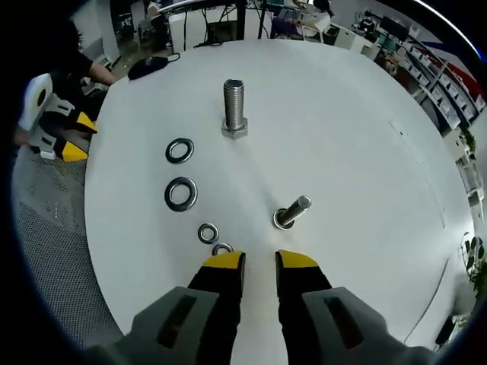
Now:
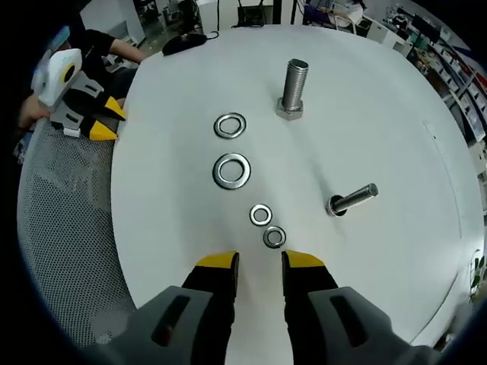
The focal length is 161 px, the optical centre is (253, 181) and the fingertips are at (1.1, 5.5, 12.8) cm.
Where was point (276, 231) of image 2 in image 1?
[224, 248]
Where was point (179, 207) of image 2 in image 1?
[139, 229]
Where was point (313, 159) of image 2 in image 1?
[257, 175]
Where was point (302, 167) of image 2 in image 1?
[246, 185]
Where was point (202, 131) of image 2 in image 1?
[156, 158]
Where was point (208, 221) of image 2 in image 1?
[164, 241]
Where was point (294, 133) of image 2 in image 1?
[240, 151]
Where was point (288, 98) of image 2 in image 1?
[230, 118]
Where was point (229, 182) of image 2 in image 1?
[179, 204]
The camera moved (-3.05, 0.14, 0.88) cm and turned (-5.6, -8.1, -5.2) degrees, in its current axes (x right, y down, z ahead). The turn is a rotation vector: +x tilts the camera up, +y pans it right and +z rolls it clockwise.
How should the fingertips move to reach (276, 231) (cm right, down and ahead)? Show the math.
Match in image 1: (224, 248)
Lens distortion: too large to triangulate
Depth ≈ 13.0 cm
Right of the camera ≈ 2.0 cm
Down from the camera ≈ 4.3 cm
From the fingertips = (right, down, depth) − fingertips = (2.0, 4.3, 13.0) − (1.1, 5.5, 12.8) = (0.9, -1.2, 0.2) cm
If I closed now, would that point be between the fingertips? maybe
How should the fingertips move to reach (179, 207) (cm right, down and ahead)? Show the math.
Match in image 1: (139, 229)
Lens distortion: too large to triangulate
Depth ≈ 14.0 cm
Right of the camera ≈ -7.0 cm
Down from the camera ≈ 2.5 cm
From the fingertips = (right, down, depth) − fingertips = (-7.0, 2.5, 14.0) − (1.1, 5.5, 12.8) = (-8.1, -3.0, 1.2) cm
If I closed now, would that point be between the fingertips? no
